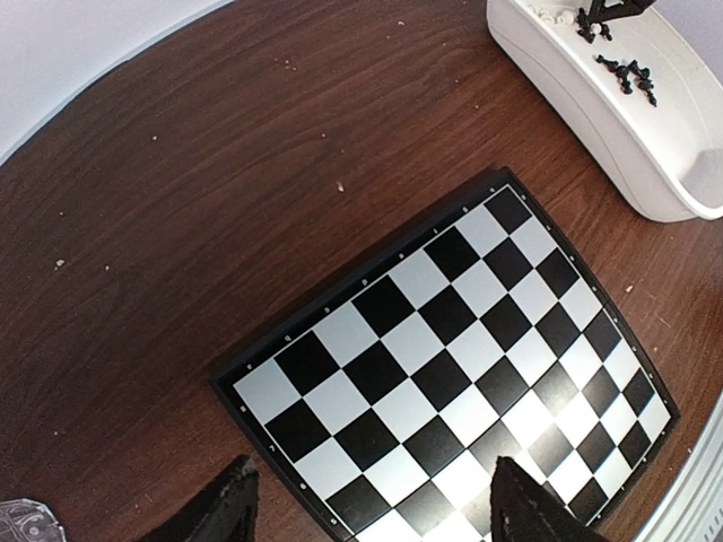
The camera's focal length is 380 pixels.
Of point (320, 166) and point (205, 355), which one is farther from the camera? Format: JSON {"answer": "point (320, 166)"}
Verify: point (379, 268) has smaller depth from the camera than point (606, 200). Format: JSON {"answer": true}
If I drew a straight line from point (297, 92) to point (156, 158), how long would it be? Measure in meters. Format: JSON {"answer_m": 0.138}
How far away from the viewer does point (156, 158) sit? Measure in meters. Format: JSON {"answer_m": 0.281}
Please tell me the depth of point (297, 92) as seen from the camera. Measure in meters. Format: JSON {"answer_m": 0.310}
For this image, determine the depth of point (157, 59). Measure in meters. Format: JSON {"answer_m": 0.310}
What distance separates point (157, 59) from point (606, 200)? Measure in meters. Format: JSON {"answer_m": 0.479}
